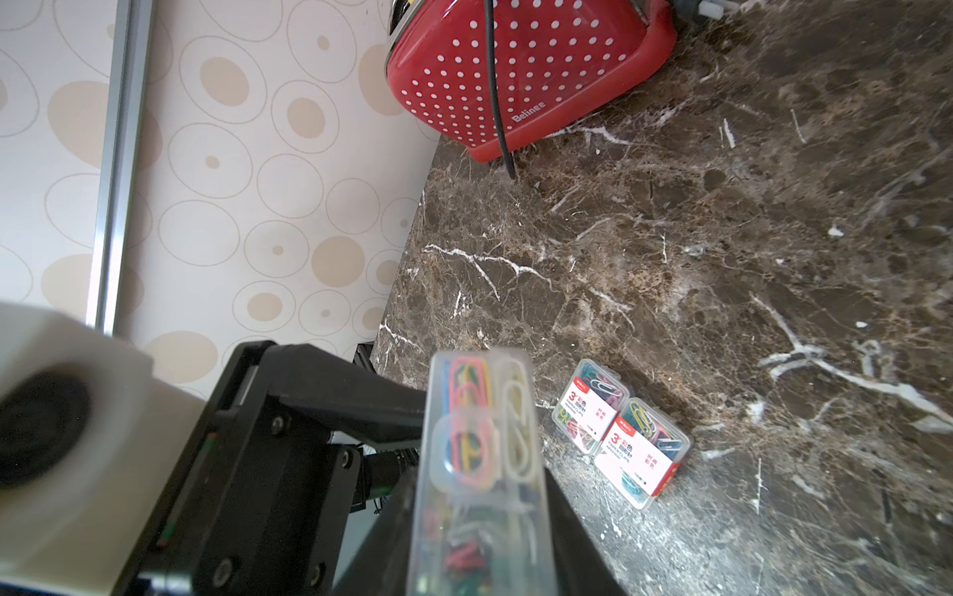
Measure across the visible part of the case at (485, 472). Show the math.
True size ≈ 2.4 cm
Edges: (420, 472), (543, 472)
Size in pixels = 543 − 420 = 123 px
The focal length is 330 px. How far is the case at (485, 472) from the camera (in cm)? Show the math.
Depth = focal length × true size / size in pixels = 330 × 2.4 / 123 = 6.4 cm
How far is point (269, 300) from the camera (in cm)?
64.5
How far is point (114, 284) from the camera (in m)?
0.492
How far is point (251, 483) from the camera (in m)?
0.106
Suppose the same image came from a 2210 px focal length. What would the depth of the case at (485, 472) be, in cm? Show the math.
Depth = focal length × true size / size in pixels = 2210 × 2.4 / 123 = 43.1 cm
